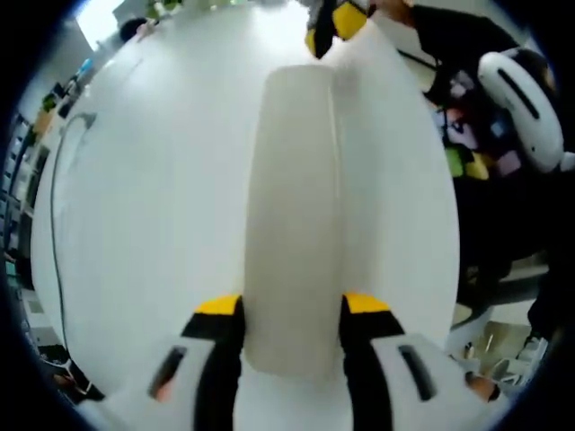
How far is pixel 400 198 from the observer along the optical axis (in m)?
0.14

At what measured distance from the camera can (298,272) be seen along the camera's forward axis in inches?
3.46

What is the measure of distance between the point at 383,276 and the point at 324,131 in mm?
110

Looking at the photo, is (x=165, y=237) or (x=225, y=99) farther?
(x=225, y=99)

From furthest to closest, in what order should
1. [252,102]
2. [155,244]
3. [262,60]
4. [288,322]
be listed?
[262,60] → [252,102] → [155,244] → [288,322]

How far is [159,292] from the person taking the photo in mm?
118

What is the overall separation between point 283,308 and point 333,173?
0.07 m

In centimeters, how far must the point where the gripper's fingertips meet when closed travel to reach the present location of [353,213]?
7.1

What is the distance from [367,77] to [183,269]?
28.3 centimetres

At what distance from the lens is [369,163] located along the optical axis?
14.5 cm

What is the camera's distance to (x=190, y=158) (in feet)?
0.48

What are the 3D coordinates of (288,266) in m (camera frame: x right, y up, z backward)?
(-0.002, -0.025, -0.089)

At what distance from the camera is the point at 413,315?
0.382 ft

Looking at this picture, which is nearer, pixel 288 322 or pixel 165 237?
pixel 288 322

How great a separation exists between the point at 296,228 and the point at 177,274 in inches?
4.17

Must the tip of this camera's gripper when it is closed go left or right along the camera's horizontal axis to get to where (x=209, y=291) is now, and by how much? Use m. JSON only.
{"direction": "left", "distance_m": 0.059}

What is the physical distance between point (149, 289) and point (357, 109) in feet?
0.85

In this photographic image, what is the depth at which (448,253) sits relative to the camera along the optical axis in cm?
12.8

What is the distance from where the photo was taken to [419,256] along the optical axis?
5.04 inches

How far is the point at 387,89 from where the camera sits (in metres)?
0.17

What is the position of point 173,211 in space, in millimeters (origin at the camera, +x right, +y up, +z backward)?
(-100, 2, -134)

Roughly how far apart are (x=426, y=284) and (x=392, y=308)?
0.04m

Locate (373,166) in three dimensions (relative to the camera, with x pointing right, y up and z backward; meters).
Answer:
(0.068, 0.040, -0.145)

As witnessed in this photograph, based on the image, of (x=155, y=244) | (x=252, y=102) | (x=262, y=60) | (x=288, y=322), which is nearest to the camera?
(x=288, y=322)

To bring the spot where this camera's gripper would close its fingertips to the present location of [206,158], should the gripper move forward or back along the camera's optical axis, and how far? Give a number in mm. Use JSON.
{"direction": "forward", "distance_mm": 21}

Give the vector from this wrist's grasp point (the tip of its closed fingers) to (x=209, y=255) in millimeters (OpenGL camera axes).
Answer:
(-59, 20, -3)

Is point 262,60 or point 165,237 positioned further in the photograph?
point 262,60
